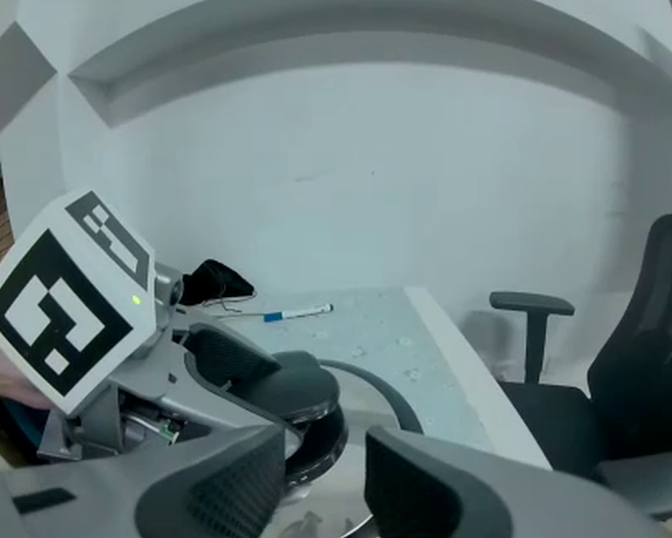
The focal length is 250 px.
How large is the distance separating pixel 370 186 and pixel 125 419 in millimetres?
646

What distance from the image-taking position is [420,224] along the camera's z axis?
0.66m

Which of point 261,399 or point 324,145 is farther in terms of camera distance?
point 324,145

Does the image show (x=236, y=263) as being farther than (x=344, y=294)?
Yes

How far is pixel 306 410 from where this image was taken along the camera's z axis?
0.493 ft

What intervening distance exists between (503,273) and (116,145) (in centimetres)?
123.7

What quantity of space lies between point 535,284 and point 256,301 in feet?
2.83

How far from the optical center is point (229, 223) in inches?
25.87

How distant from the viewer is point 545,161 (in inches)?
23.66

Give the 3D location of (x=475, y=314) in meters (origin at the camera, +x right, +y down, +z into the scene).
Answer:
(0.445, 0.136, 0.734)

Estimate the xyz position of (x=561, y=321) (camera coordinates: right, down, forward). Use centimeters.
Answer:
(84.1, 16.7, 74.0)

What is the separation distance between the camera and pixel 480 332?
75.2 centimetres

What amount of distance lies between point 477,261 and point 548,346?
514mm

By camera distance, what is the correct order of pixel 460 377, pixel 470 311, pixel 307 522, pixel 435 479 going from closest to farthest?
1. pixel 435 479
2. pixel 307 522
3. pixel 460 377
4. pixel 470 311

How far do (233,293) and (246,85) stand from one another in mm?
548

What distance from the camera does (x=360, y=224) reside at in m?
0.66

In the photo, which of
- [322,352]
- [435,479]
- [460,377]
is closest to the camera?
[435,479]

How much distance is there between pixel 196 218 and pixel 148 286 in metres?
0.64

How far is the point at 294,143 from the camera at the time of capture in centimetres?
60.7

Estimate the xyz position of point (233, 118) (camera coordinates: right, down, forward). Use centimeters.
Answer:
(-26.0, -39.4, 58.6)

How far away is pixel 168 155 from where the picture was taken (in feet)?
1.98

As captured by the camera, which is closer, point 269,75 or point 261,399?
point 261,399

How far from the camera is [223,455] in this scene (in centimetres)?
6.4
